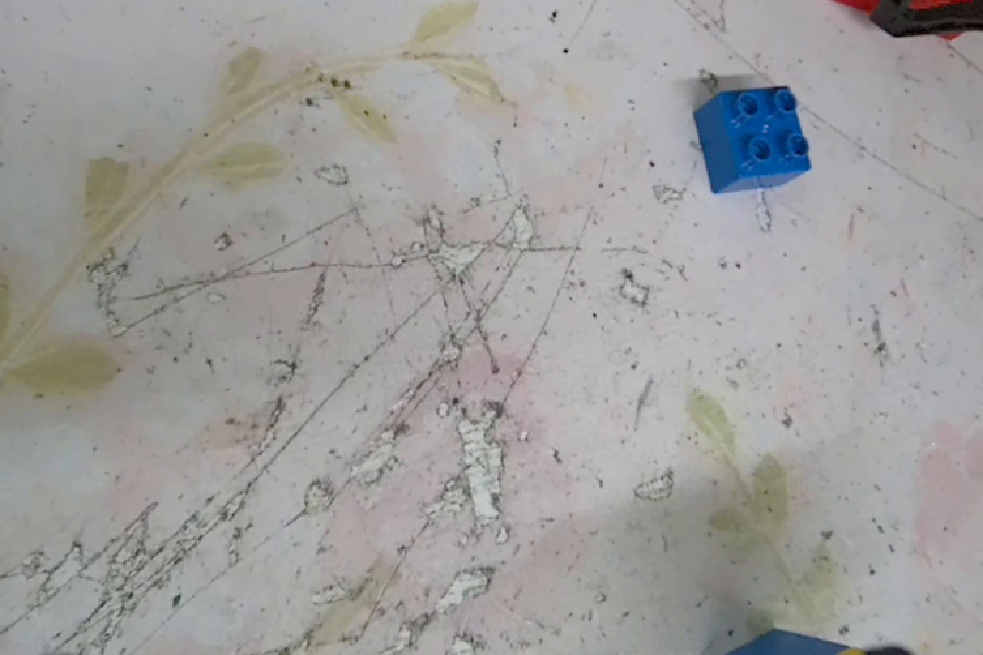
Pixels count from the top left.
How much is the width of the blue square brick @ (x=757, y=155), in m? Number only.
0.036
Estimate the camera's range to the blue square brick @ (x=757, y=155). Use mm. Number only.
317
